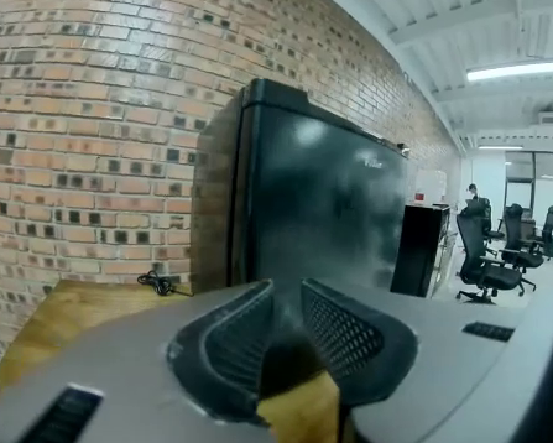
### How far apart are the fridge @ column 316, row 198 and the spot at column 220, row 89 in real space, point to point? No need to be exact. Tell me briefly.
roughly 68 cm

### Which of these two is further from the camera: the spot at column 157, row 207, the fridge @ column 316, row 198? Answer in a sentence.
I'd go with the spot at column 157, row 207.

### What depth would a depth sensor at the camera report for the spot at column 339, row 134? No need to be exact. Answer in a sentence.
Its depth is about 22 cm.

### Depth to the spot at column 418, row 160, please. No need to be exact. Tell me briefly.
Roughly 180 cm.

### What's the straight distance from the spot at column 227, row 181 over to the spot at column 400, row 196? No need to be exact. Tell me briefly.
About 37 cm.

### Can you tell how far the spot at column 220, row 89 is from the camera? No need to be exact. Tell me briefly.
Depth: 61 cm.

